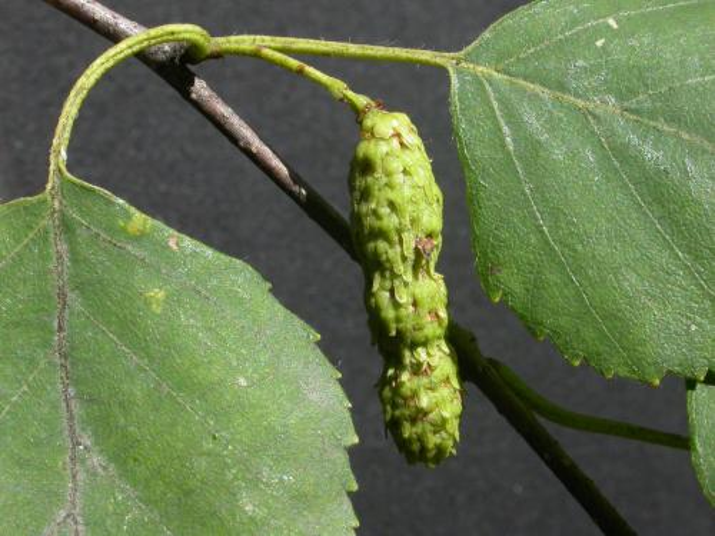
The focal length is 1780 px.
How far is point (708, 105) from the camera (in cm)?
13.1
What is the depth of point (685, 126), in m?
0.131
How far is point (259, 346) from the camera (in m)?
0.123
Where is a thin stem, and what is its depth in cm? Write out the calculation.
Position in the image: (329, 50)
Endpoints: (212, 42), (458, 56)
Apparent span = √((458 − 212)² + (56 − 42)²) = 246 px
True span ≈ 1.8 cm
Depth = focal length × true span ÷ apparent span = 1780 × 1.8 ÷ 246 = 13.0 cm
